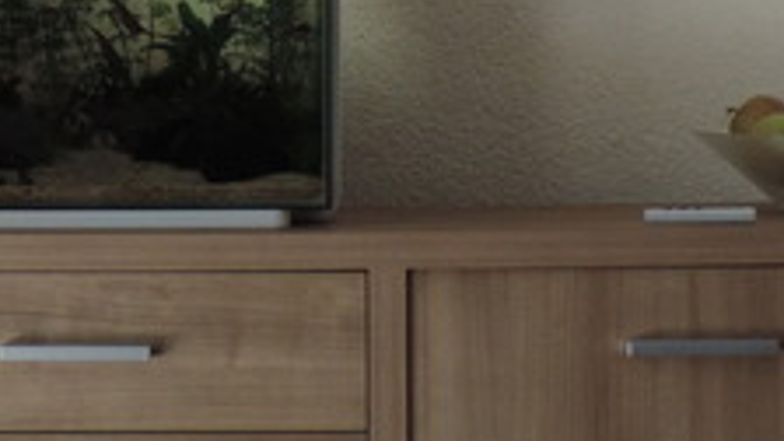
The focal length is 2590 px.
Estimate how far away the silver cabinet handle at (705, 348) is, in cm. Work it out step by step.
Opposite edges: (621, 347), (783, 347)
Actual size: about 17.2 cm
Size in the image = 783 - 621 = 162 px
Depth = focal length * actual size / size in the image = 2590 * 17.2 / 162 = 275.0 cm
